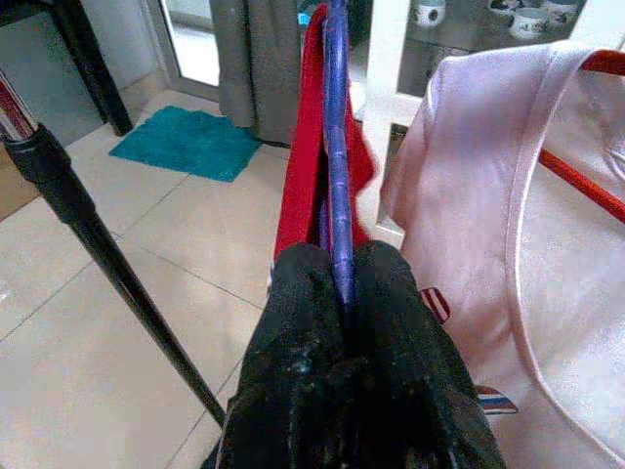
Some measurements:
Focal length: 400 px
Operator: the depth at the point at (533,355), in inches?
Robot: about 8.8 in
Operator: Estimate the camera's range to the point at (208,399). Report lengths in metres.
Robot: about 0.618 m
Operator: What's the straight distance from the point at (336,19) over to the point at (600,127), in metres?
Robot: about 0.175 m
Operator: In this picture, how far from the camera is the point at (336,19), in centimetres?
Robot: about 10.6 cm
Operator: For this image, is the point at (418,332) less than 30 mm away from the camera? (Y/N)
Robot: N
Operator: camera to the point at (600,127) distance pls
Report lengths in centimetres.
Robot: about 20.5 cm
